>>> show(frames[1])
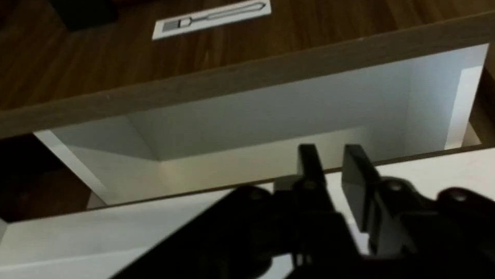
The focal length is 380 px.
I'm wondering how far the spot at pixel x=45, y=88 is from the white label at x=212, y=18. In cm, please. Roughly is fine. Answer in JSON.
{"value_cm": 10}
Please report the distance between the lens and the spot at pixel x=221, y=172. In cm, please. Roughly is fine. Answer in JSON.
{"value_cm": 43}
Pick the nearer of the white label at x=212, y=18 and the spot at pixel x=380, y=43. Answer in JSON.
{"value": "spot at pixel x=380, y=43"}
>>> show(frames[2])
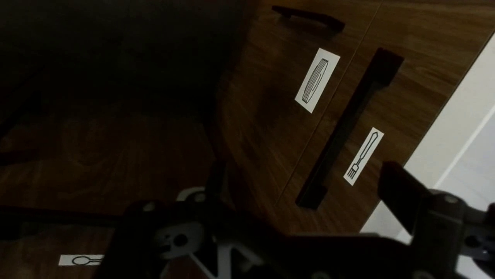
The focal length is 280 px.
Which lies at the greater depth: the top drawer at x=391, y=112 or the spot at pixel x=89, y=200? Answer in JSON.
{"value": "spot at pixel x=89, y=200"}
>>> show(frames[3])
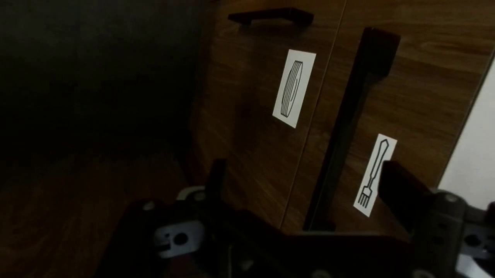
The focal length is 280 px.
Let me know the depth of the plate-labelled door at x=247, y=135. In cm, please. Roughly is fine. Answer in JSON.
{"value_cm": 48}
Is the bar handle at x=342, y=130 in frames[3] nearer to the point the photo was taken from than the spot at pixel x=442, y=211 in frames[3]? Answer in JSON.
{"value": false}
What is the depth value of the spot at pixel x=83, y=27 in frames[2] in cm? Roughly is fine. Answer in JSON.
{"value_cm": 83}
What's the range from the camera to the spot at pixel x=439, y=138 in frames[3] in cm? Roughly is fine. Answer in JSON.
{"value_cm": 20}
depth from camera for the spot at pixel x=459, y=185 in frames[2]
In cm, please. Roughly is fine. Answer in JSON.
{"value_cm": 27}
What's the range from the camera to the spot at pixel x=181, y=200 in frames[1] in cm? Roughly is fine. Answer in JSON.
{"value_cm": 28}
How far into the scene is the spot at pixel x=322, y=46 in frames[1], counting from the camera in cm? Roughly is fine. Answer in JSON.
{"value_cm": 19}
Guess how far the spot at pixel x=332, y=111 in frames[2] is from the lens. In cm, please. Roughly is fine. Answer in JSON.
{"value_cm": 41}
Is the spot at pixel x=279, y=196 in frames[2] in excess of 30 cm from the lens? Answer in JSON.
{"value": true}
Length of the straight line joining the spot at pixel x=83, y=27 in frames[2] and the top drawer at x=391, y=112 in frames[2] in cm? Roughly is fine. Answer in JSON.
{"value_cm": 87}
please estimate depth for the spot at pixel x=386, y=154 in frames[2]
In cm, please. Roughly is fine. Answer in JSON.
{"value_cm": 31}
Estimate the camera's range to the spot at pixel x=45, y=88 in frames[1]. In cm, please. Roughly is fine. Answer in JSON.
{"value_cm": 22}
